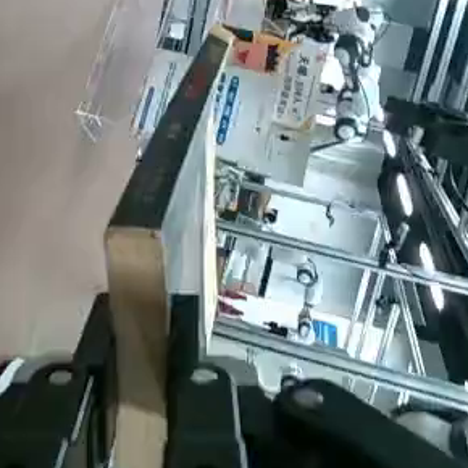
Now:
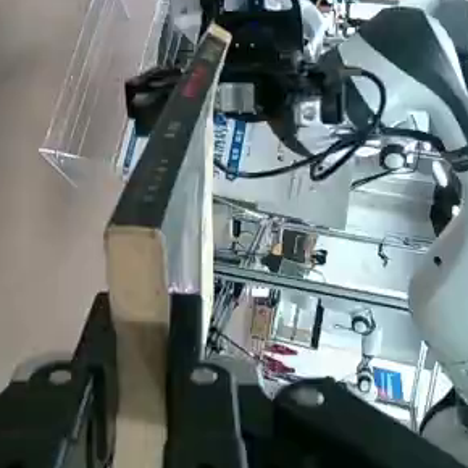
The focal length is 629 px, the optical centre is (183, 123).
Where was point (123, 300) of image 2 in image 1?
moved
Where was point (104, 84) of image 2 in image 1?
[121, 61]
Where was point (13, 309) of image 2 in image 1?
[50, 231]
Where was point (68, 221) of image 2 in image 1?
[87, 168]
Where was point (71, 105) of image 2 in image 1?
[98, 77]
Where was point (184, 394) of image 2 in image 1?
on the gripper
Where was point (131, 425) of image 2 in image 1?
moved
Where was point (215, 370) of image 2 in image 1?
on the gripper
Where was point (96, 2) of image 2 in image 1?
out of view
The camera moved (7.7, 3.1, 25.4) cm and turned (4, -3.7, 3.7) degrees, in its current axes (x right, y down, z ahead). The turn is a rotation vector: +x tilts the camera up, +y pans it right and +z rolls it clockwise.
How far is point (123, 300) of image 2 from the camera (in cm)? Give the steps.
Match in image 1: it moved, so can't triangulate
Depth ≈ 12.2 cm
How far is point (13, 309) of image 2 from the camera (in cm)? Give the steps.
Match in image 1: (50, 231)
Lens distortion: small
Without the rotation = (50, 231) rotated by (-4, 3.7, -3.7) degrees = (99, 282)
Disparity in x = 99 − 13 = 86 px
Pixels from centre = 99 − 183 = -84 px
Depth = (focal length × move right − pixels from centre × move ahead) / disparity = (629 × 7.7 − (-84) × 25.4) / 86 = (4843.3 − (-2133.6)) / 86 = 6976.9 / 86 = 81.1 cm
